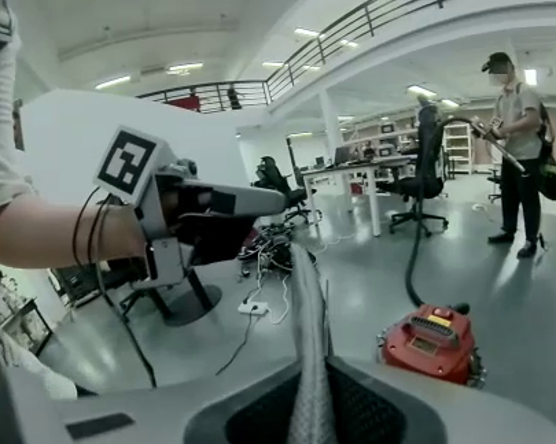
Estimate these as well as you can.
sensor-to-pixel (220,195) distance (cm): 22
depth of pixel (485,326) (cm): 63
which nearer pixel (386,82) vs pixel (268,273): pixel (268,273)
camera-to-pixel (419,273) distance (cm): 123
